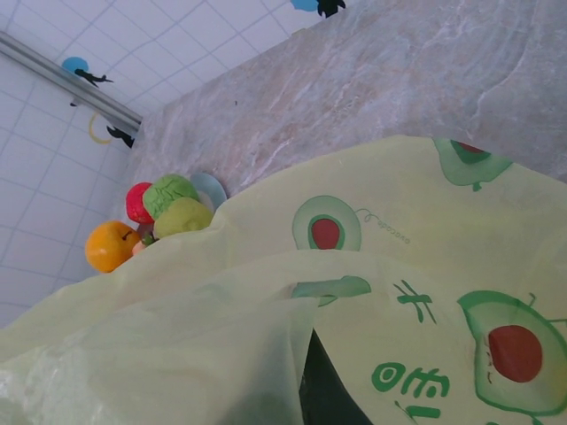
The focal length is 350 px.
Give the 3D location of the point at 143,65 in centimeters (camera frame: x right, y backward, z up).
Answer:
(-28.0, -67.5, 28.9)

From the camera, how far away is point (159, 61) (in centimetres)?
65.6

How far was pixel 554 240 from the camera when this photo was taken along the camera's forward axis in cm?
19.4

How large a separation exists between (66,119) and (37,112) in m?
0.052

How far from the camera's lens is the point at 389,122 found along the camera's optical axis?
342 millimetres

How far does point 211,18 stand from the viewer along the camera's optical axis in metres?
0.546

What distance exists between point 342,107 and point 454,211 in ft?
0.738

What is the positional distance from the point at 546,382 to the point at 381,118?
25.6 cm

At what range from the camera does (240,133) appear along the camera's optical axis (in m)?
0.510

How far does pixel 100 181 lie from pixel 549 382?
846 mm

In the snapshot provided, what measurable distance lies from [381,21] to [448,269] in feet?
1.076

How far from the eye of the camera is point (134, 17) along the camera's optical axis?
570 millimetres

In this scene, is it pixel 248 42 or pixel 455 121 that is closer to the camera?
pixel 455 121

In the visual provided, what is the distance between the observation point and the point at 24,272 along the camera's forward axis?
66.3 centimetres

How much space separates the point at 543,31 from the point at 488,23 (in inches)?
1.95

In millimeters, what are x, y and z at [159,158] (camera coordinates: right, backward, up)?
(-243, -661, 103)

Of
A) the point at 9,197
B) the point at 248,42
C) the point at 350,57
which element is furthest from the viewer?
the point at 9,197

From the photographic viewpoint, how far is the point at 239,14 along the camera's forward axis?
0.530 meters

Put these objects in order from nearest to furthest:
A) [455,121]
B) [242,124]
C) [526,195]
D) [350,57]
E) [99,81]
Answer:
1. [526,195]
2. [455,121]
3. [350,57]
4. [242,124]
5. [99,81]

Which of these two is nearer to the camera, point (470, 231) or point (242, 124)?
point (470, 231)

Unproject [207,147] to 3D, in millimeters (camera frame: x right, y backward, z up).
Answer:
(-127, -559, 106)

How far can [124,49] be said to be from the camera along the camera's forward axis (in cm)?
64.3

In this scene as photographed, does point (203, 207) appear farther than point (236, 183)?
No
